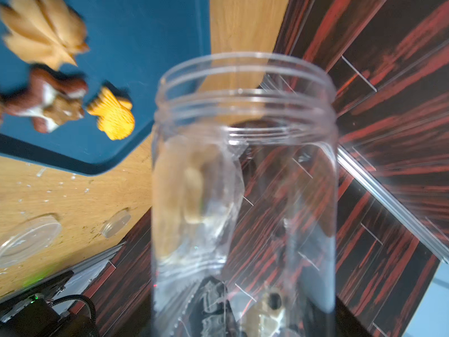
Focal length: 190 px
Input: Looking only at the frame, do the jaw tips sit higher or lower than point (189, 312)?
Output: higher
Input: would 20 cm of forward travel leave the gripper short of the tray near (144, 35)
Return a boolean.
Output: false
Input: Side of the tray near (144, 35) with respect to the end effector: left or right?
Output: left
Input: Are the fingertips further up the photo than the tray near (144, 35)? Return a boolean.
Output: false
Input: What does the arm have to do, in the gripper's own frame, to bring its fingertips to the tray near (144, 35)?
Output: left: 9.0 cm; up: 11.4 cm; forward: 15.3 cm
